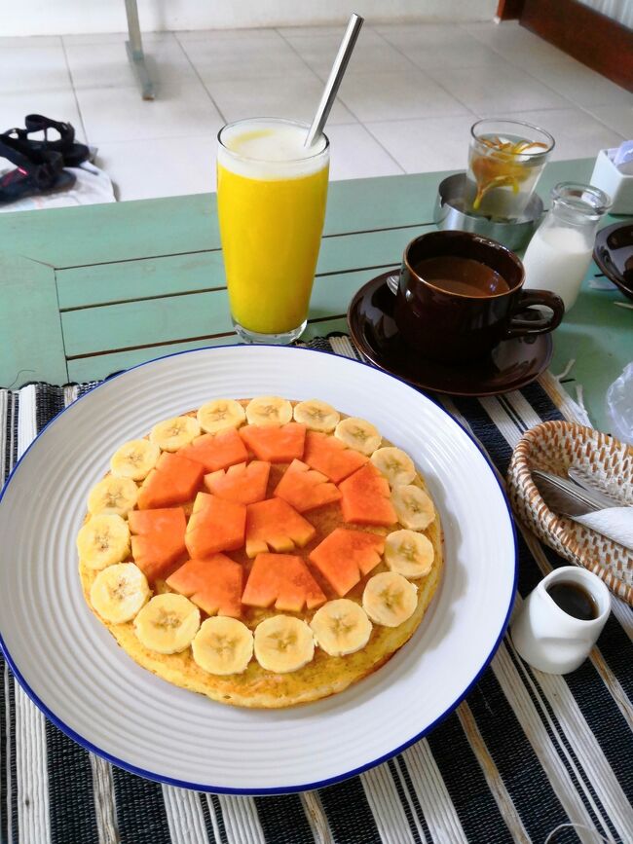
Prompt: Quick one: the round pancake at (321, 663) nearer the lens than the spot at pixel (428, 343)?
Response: Yep.

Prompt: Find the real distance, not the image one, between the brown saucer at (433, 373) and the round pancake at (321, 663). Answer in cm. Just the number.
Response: 24.6

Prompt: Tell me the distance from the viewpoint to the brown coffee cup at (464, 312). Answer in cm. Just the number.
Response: 65.8

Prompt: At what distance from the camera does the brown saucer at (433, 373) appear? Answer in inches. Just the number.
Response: 27.5

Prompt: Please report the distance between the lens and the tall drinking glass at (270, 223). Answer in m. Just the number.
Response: 0.677

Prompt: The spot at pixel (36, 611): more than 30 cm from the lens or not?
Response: Yep.

